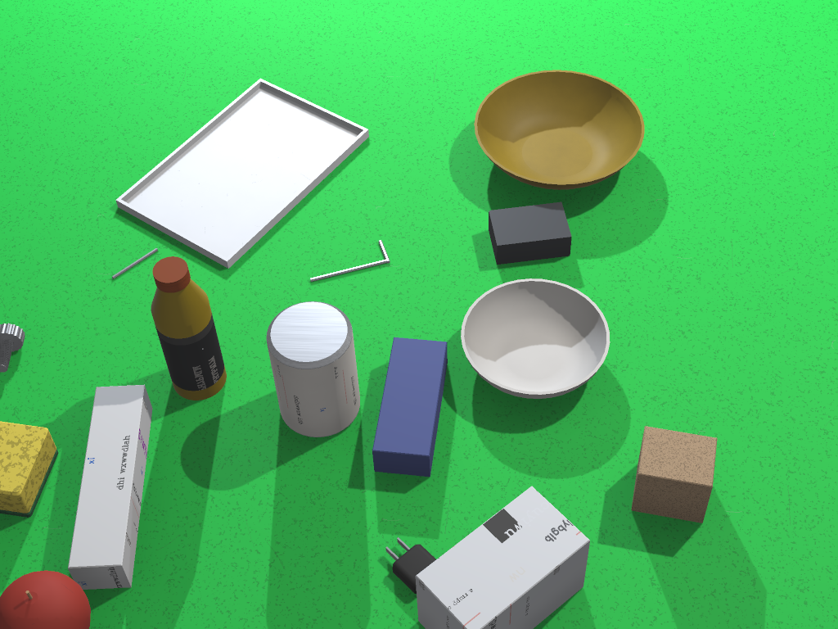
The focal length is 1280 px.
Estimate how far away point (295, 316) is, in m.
1.102
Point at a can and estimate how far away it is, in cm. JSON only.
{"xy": [314, 368], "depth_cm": 107.1}
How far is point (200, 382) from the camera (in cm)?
116.4
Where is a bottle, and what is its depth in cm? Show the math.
Location: (186, 332)
Edge pixels: (158, 336), (213, 320)
Apparent size = √((213 - 158)² + (336 - 320)²) = 57 px
Physical size ≈ 5.0 cm
Distance = focal length · physical size / apparent size = 1280 · 5.0 / 57 = 112.3 cm
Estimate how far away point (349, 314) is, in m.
1.245
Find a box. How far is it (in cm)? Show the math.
Location: (111, 489)
Edge pixels: (98, 588), (122, 386)
Apparent size = √((122 - 98)² + (588 - 386)²) = 203 px
Physical size ≈ 18.6 cm
Distance = focal length · physical size / apparent size = 1280 · 18.6 / 203 = 117.3 cm
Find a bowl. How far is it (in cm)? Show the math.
Location: (559, 128)
Edge pixels: (475, 129), (643, 129)
Apparent size = 643 - 475 = 168 px
Physical size ≈ 17.8 cm
Distance = focal length · physical size / apparent size = 1280 · 17.8 / 168 = 135.6 cm
